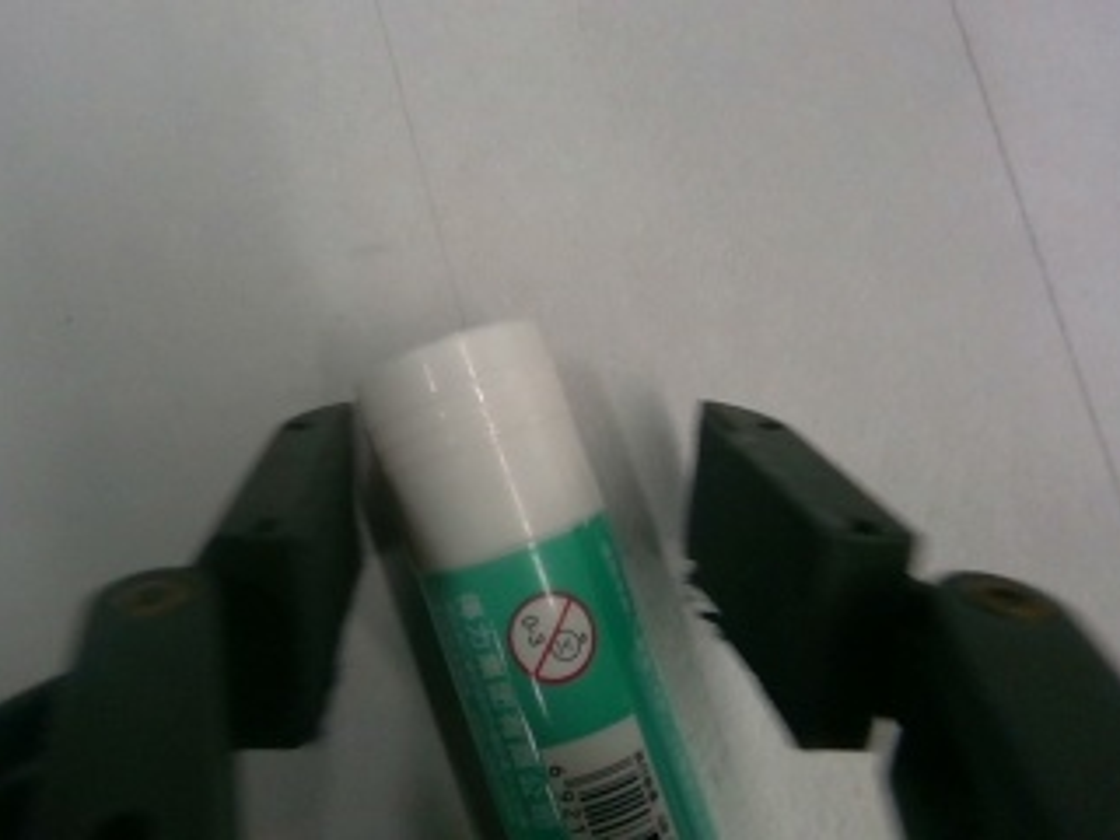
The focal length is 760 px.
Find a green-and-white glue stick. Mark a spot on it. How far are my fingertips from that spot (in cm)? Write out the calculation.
Where the fingertips would meet: at (517, 463), depth: about 11.2 cm
Green-and-white glue stick: at (467, 414), depth: about 9.5 cm
Ahead = object depth - fingertip depth = 9.5 - 11.2 = -1.7 cm
Right of the fingertips: about -0.8 cm
Down from the fingertips: about -0.7 cm
Distance = sqrt(ahead^2 + right^2 + down^2) = sqrt((-1.7)^2 + (-0.8)^2 + (-0.7)^2) = 2.0 cm
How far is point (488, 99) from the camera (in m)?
0.12
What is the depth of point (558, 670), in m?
0.09
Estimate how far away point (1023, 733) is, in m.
0.05
